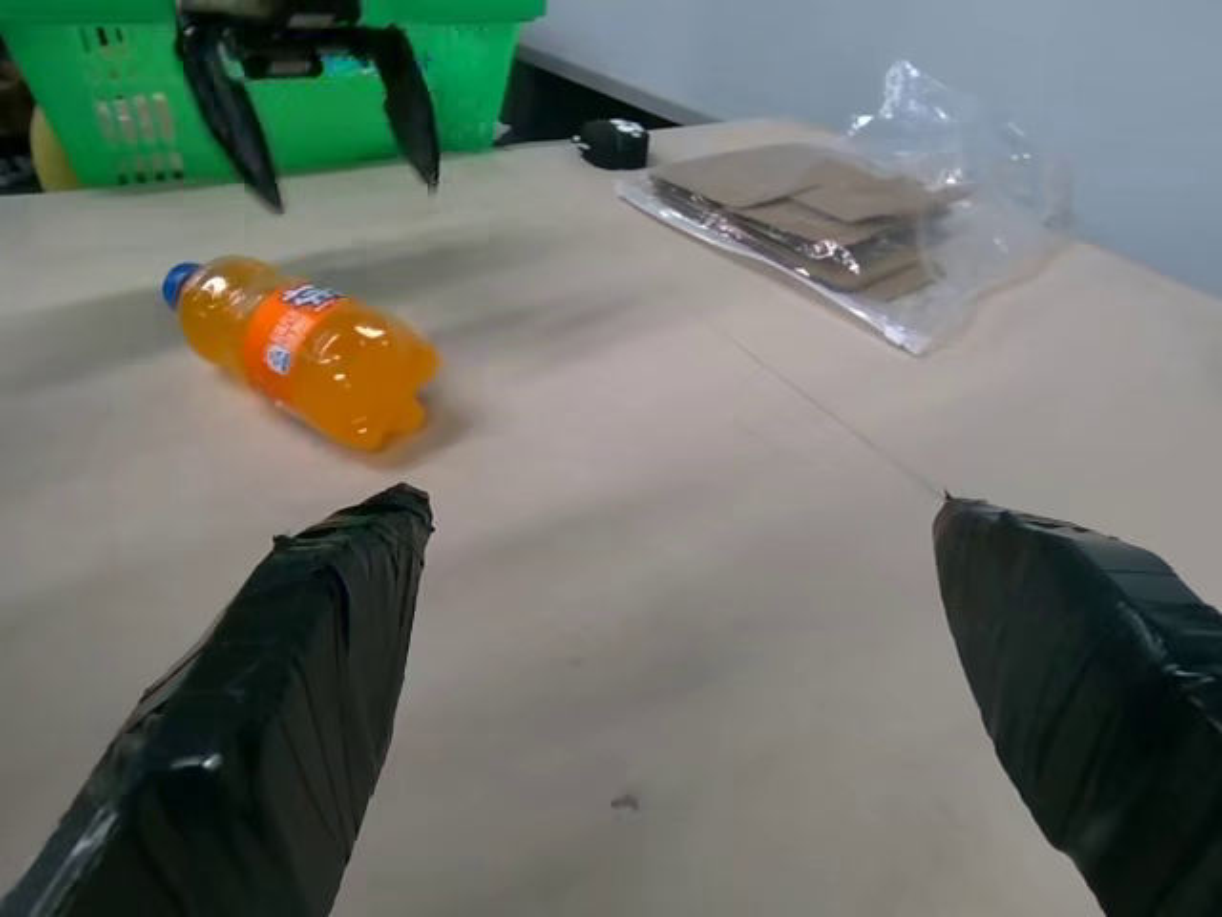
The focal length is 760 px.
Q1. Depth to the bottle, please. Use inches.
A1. 12.3in, roughly.

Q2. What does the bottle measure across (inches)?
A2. Around 2.1in across.

